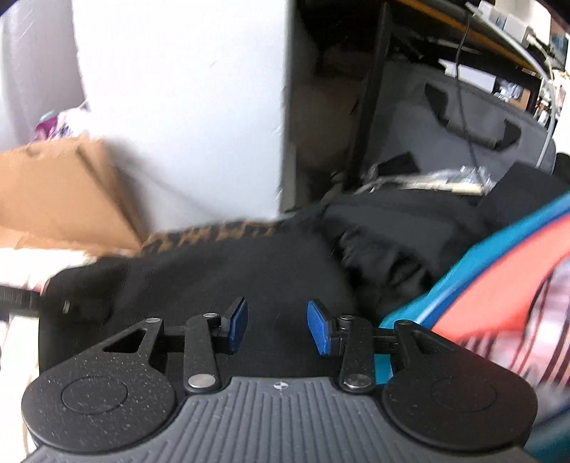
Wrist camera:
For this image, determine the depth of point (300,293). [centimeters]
19.8 cm from the camera.
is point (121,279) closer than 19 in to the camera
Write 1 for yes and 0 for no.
1
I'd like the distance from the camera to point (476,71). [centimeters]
The camera is 29.5 cm from point (476,71).
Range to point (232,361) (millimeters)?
That's 168 mm.
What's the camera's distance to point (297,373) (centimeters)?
Maybe 17.1 cm.
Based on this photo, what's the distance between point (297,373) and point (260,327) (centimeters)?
Roughly 4.2 cm in a straight line.
